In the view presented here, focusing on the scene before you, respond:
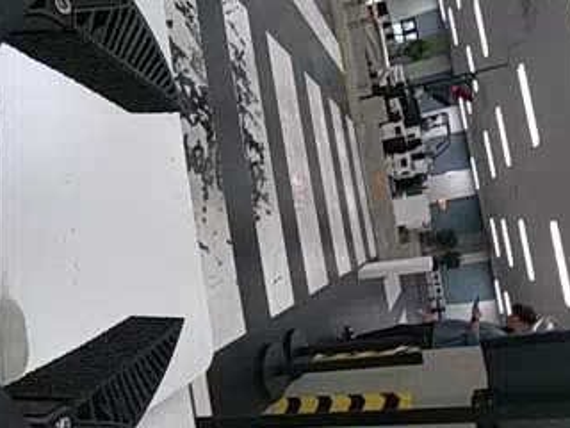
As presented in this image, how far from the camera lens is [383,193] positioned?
24.366ft

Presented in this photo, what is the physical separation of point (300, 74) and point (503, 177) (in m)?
6.672

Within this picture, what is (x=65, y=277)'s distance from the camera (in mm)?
410

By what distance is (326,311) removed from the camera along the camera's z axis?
3463mm

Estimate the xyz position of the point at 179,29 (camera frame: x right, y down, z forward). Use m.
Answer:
(-0.547, -0.965, 2.067)

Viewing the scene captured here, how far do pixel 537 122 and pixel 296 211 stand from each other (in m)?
4.340

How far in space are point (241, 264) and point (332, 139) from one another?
9.537ft

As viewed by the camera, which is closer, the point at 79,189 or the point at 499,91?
the point at 79,189

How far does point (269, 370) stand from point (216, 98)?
1.598 metres

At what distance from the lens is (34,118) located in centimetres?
41.3

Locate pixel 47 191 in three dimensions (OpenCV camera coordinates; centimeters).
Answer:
(-23.7, -2.2, 41.0)

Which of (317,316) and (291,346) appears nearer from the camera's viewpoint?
(291,346)

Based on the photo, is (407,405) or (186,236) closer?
(186,236)

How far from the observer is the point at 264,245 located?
253.7 cm

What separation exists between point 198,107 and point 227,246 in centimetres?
75.9

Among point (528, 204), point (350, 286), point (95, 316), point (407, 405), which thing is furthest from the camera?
point (528, 204)

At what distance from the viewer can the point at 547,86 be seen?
15.010 ft

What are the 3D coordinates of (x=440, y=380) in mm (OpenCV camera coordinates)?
(909, 972, 2172)

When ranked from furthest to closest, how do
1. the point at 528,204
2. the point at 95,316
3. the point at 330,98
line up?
the point at 528,204, the point at 330,98, the point at 95,316

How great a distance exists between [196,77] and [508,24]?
5769 mm

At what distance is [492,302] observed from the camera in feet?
36.120

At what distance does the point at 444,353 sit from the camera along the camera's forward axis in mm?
2540

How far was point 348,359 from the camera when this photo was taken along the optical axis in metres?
2.115
